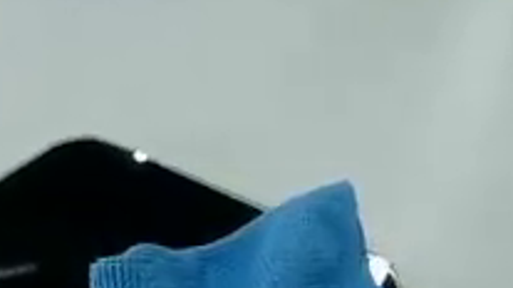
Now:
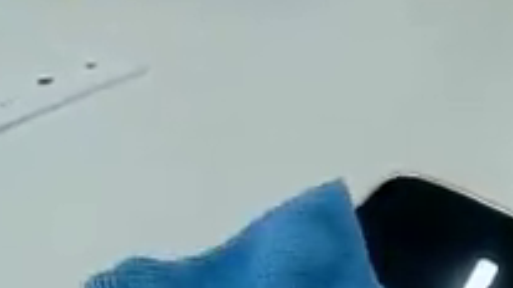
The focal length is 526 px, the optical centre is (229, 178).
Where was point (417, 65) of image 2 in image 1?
[186, 32]
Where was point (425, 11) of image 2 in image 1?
out of view
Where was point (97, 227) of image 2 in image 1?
out of view
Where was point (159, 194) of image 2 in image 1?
out of view
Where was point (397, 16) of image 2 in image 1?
out of view
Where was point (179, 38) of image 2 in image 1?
out of view
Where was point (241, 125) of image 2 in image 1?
out of view
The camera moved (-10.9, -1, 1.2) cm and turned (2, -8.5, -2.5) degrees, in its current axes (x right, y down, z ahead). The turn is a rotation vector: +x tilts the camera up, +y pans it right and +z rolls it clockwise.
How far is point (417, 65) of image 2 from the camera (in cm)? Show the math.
In image 1: (186, 32)
Lens distortion: too large to triangulate
Estimated depth ≈ 36.0 cm
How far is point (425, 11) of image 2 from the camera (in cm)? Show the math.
In image 1: out of view, so can't triangulate
Estimated depth ≈ 49.3 cm
